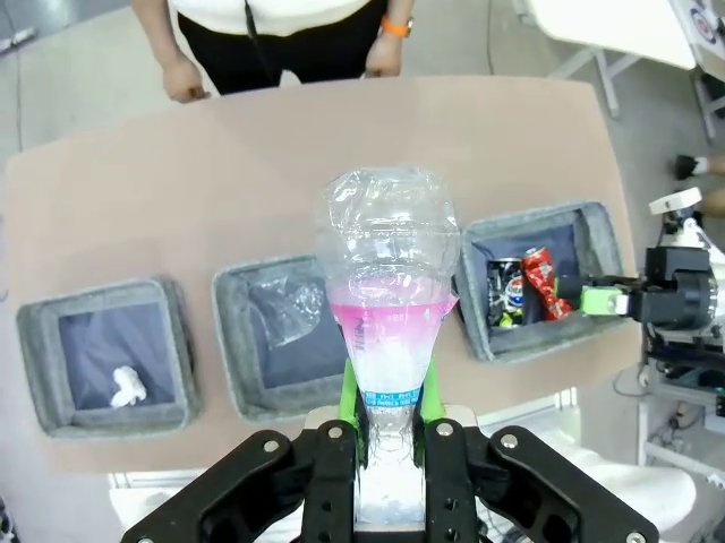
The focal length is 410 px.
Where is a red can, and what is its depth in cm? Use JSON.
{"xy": [537, 266], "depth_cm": 63.3}
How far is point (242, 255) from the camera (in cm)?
61.2
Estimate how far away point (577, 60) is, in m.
1.008
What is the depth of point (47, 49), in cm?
135.6
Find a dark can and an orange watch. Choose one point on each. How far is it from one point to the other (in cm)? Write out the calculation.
Dark can: at (504, 270), depth: about 62.7 cm
Orange watch: at (401, 31), depth: about 61.8 cm
Gap in the image plane: about 44.3 cm
Depth gap = 62.7 - 61.8 = 0.9 cm
Total distance = sqrt(gap in the image plane^2 + depth gap^2) = sqrt(44.3^2 + 0.9^2) = 44.3 cm
